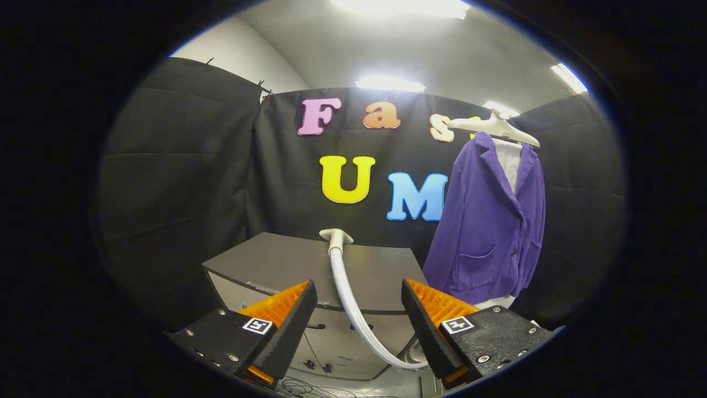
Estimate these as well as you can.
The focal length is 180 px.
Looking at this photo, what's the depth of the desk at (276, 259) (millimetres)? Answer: 437 millimetres
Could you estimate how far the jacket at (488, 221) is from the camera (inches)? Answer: 16.3 inches
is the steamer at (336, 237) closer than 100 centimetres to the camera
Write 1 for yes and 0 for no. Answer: 1
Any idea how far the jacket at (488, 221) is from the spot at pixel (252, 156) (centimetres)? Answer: 118.0 centimetres
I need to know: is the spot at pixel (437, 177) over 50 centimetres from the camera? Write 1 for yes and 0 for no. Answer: 1
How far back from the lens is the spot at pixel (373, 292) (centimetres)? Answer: 33.2 centimetres
